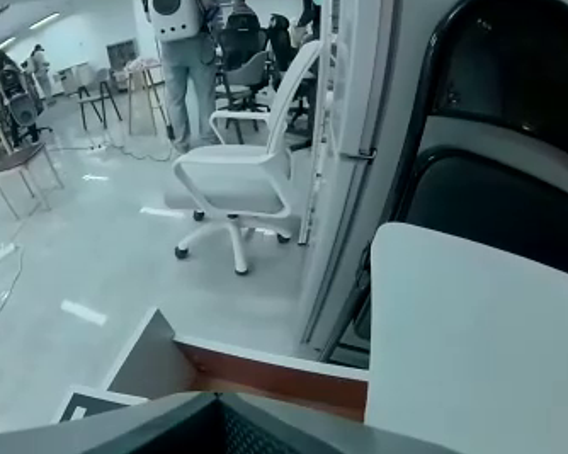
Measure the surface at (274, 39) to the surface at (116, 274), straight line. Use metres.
Just about 2.515 m.
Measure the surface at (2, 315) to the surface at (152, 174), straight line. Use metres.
Just about 1.342 m.
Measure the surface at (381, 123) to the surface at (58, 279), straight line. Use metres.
Just about 1.421 m.
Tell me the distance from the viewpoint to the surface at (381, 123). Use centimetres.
Roughly 38.2 cm from the viewpoint.
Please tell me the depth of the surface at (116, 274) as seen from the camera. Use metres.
Somewhere near 1.007 m.
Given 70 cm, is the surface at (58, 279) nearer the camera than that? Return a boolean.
false
